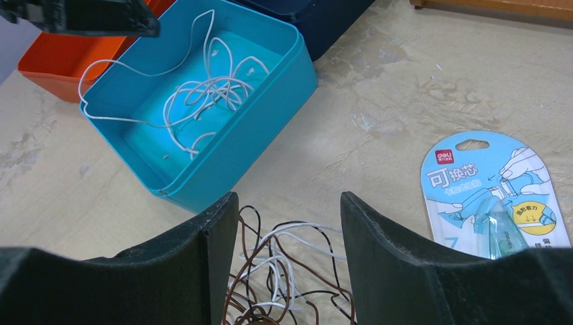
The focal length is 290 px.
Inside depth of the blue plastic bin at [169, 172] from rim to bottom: 55 mm
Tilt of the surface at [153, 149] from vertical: 89 degrees
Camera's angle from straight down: 32 degrees
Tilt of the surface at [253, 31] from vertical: 4 degrees
